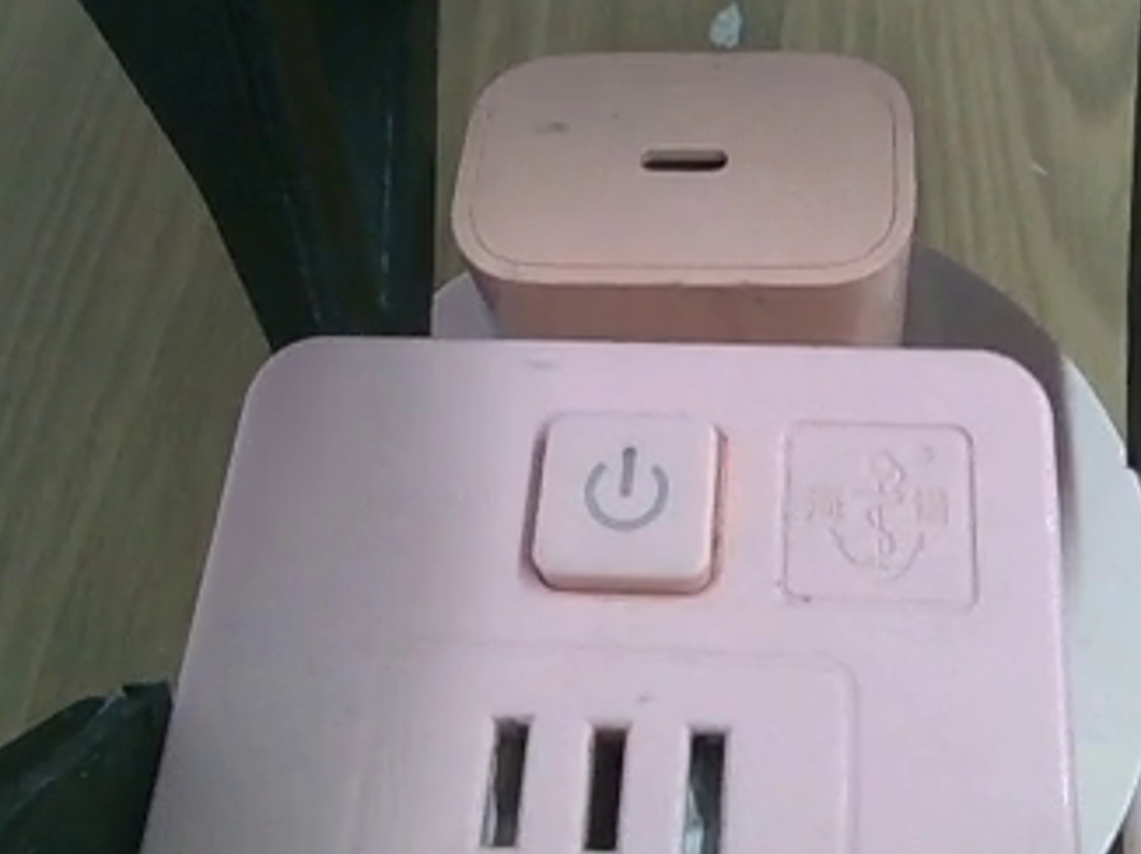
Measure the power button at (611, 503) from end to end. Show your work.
Physical span ≈ 1.2 cm
Edge pixels: (541, 500), (713, 508)
Span in pixels = √((713 − 541)² + (508 − 500)²) = 172 px
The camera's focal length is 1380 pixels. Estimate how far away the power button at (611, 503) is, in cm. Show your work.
Distance = focal length × physical span / span in pixels = 1380 × 1.2 / 172 = 9.6 cm
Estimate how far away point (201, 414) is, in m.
0.20
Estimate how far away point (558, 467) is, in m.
0.09
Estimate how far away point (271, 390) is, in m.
0.10
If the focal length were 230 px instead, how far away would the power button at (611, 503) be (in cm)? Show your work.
Distance = focal length × physical span / span in pixels = 230 × 1.2 / 172 = 1.6 cm
